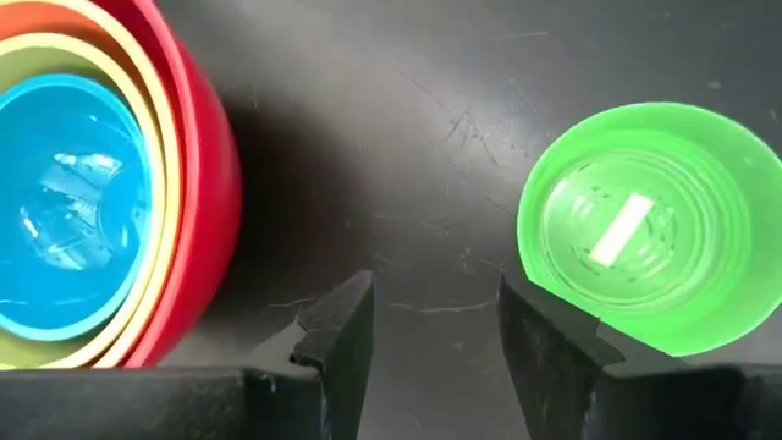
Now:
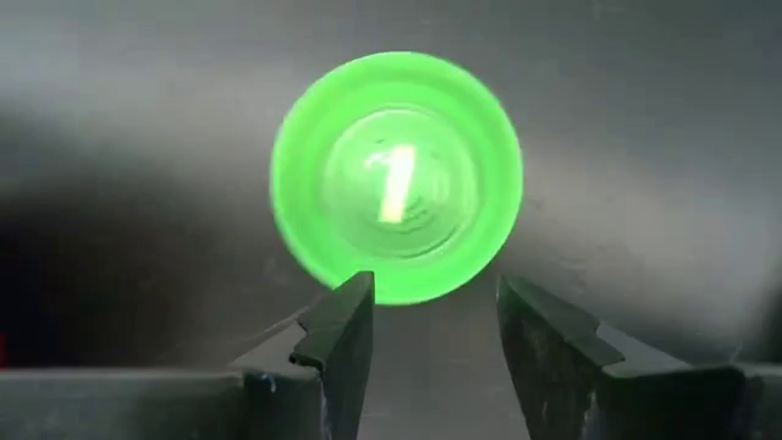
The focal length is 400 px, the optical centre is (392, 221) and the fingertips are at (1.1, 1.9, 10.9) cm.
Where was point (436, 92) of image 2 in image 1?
[693, 145]
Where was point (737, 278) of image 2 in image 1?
out of view
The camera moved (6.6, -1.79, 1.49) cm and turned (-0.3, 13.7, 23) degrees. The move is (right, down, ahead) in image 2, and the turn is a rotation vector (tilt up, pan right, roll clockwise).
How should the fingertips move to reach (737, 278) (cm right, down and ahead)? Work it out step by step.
Same point in image 1: out of view, so can't triangulate
Depth ≈ 21.0 cm
Right of the camera ≈ 18.4 cm
Down from the camera ≈ 3.0 cm
From the fingertips = (right, down, depth) − fingertips = (18.4, 3.0, 21.0) − (1.1, 1.9, 10.9) = (17.3, 1.1, 10.1) cm
Is that point where the fingertips would close? no
